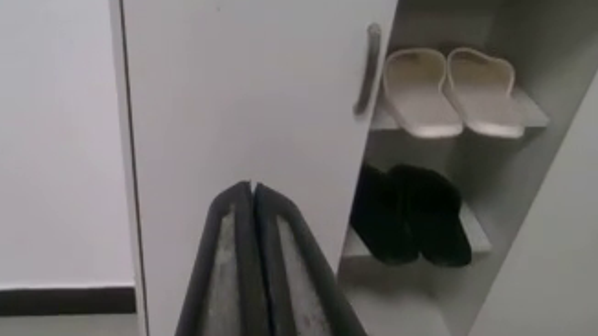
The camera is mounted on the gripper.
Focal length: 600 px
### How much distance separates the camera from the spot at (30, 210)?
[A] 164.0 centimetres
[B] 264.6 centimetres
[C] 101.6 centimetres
C

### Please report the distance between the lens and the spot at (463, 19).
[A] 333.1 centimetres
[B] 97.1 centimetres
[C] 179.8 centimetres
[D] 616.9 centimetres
B

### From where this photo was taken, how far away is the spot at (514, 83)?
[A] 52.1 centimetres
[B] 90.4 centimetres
B

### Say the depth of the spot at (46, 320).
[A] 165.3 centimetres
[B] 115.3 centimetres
B

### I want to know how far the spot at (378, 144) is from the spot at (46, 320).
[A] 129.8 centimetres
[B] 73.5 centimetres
B

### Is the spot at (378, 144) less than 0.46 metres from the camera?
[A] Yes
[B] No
B

